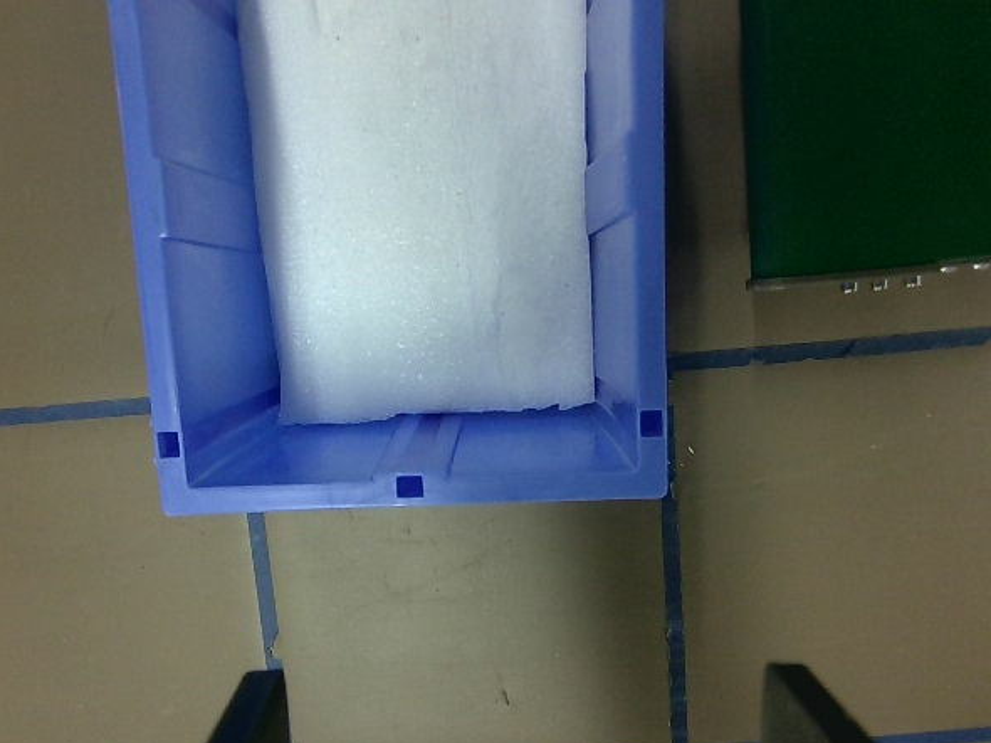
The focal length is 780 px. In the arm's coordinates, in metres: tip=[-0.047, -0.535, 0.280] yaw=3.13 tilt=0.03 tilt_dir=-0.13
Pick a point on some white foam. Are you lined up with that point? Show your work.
White foam: pixel (417, 125)
Spot straight below the gripper: (503, 509)
Error right in the image ≈ -0.038 m
Error up in the image ≈ 0.172 m
Image right, in the arm's axes = (cos(yaw), sin(yaw)) = (cos(3.13), sin(3.13)) = (-1.000, 0.012)
Image up, in the arm's axes = (-sin(yaw), cos(yaw)) = (-0.012, -1.000)
Move = error right × image right + error up × image up = -0.038 × (-1.000, 0.012) + 0.172 × (-0.012, -1.000) = (0.036, -0.172) m
Target = tip + move = (-0.047, -0.535) + (0.036, -0.172) = (-0.011, -0.707) m
Distance to move = √(0.036² + (-0.172)²) = 0.176 m
Lined up (within 0.02 m)? 0.176 ≥ 0.02, so no
